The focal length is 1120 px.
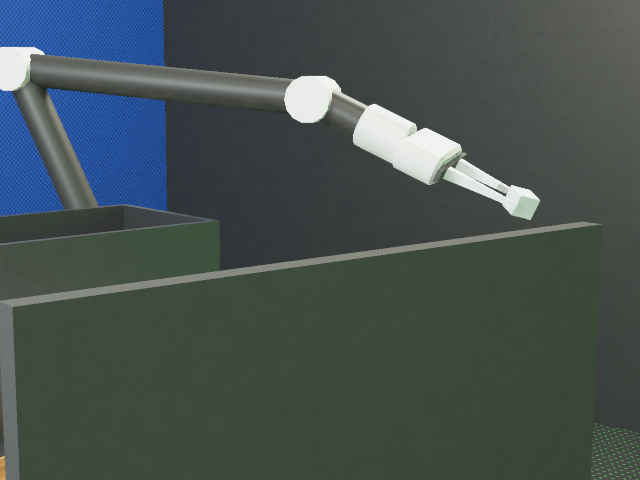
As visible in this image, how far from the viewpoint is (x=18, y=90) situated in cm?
146.4

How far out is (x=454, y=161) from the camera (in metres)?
1.346

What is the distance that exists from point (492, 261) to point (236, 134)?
4223mm

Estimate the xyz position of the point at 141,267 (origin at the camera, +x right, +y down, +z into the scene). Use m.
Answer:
(-0.194, 0.030, 1.214)

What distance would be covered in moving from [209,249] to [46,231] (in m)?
0.217

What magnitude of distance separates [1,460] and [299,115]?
0.546m

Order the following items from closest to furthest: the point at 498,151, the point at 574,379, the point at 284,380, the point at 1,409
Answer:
the point at 284,380 < the point at 574,379 < the point at 1,409 < the point at 498,151

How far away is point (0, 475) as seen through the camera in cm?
106.9

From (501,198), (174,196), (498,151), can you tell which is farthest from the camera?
(174,196)

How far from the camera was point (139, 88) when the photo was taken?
4.668 ft

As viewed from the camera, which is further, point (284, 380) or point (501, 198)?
point (501, 198)

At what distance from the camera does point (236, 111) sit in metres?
5.009

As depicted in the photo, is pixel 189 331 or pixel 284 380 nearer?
pixel 189 331

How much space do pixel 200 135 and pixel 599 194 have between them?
1.946 m

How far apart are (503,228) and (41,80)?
3.032m

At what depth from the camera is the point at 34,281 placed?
113.0cm

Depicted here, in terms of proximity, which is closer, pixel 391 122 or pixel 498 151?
pixel 391 122

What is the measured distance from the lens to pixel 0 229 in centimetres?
130.4

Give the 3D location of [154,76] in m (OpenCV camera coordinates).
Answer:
(-0.210, -0.207, 1.416)

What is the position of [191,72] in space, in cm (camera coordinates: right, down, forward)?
(-16.2, -21.2, 141.0)

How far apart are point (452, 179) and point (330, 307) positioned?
0.582 metres

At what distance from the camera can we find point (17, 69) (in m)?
1.449

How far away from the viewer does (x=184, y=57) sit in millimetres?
5154
